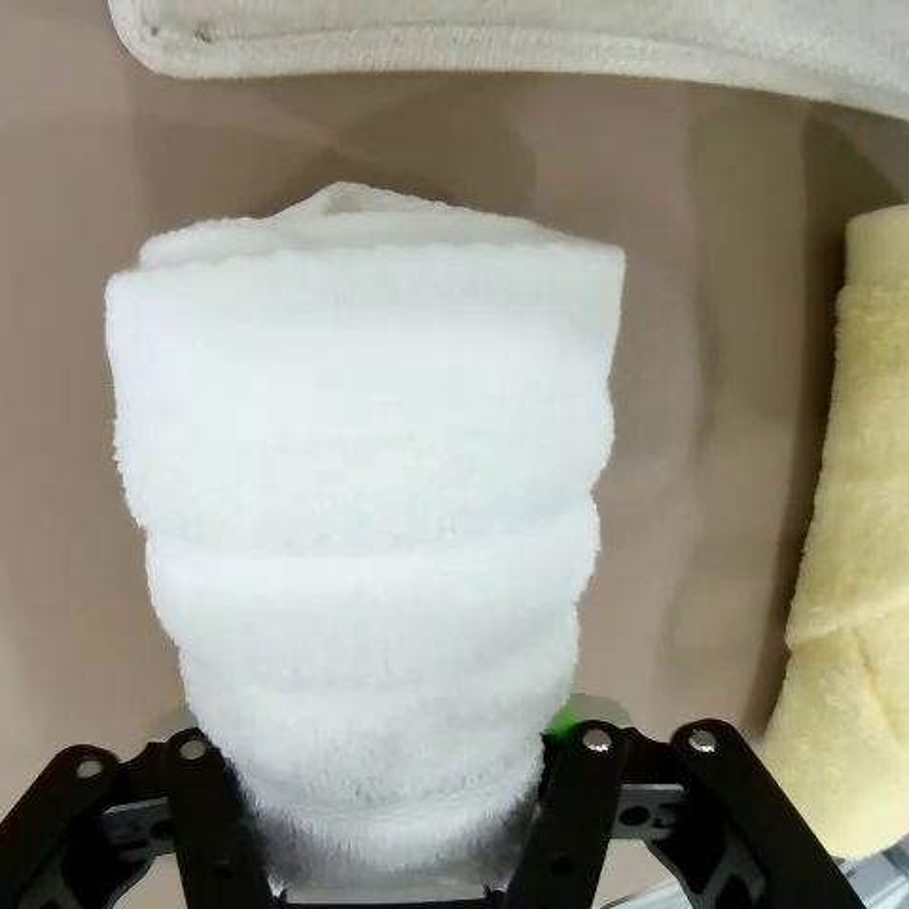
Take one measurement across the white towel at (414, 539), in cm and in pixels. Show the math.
Real size ≈ 6.6 cm
Endpoints: (134, 520), (597, 552)
Size in pixels = sqrt((597 - 134)^2 + (552 - 520)^2) = 464 px
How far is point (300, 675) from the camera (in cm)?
8.7
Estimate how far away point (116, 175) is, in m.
0.127
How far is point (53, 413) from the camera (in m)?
0.142
